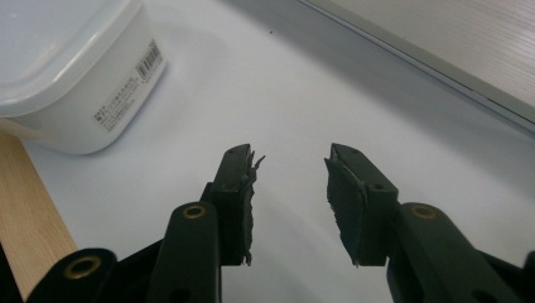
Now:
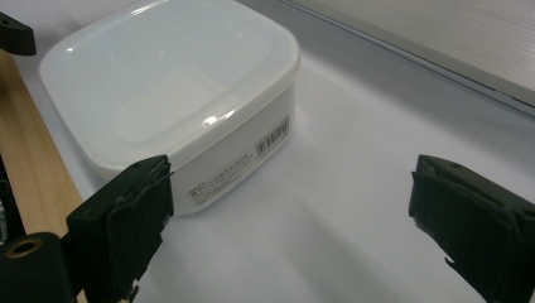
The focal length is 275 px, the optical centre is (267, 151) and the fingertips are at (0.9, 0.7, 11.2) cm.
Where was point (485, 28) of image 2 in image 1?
[468, 22]
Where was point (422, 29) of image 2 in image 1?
[405, 21]
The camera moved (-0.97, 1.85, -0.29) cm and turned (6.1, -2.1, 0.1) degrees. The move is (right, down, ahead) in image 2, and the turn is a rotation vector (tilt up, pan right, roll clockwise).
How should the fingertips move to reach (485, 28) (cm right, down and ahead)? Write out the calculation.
In image 1: (468, 22)
Lens distortion: small
With the camera's turn undone = (468, 22) rotated by (-6.1, 2.1, -0.1) degrees = (474, 53)
Parallax in y = 53 - 28 = 25 px
Pixels from centre = 53 - 151 = -98 px
Depth = (focal length · move down - pixels from centre · move ahead) / parallax = (275 · 1.85 - (-98) · (-0.29)) / 25 = (508.75 - 28.42) / 25 = 480.33 / 25 = 19.2 cm
Right of the camera ≈ 15.4 cm
Down from the camera ≈ -8.7 cm
From the fingertips = (right, down, depth) - fingertips = (15.4, -8.7, 19.2) - (0.9, 0.7, 11.2) = (14.5, -9.4, 8.0) cm
Between the fingers? no
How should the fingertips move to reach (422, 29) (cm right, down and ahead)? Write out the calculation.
In image 1: (405, 21)
Lens distortion: small
With the camera's turn undone = (405, 21) rotated by (-6.1, 2.1, -0.1) degrees = (411, 53)
Parallax in y = 53 - 29 = 24 px
Pixels from centre = 53 - 151 = -98 px
Depth = (focal length · move down - pixels from centre · move ahead) / parallax = (275 · 1.85 - (-98) · (-0.29)) / 24 = (508.75 - 28.42) / 24 = 480.33 / 24 = 20.0 cm
Right of the camera = (x - centre x) · depth / focal length = (422 - 267) · 20.0 / 275 = 11.3 cm
Down from the camera = (y - centre y) · depth / focal length = (29 - 151) · 20.0 / 275 = -8.9 cm
From the fingertips = (right, down, depth) - fingertips = (11.3, -8.9, 20.0) - (0.9, 0.7, 11.2) = (10.4, -9.6, 8.8) cm
Between the fingers? no
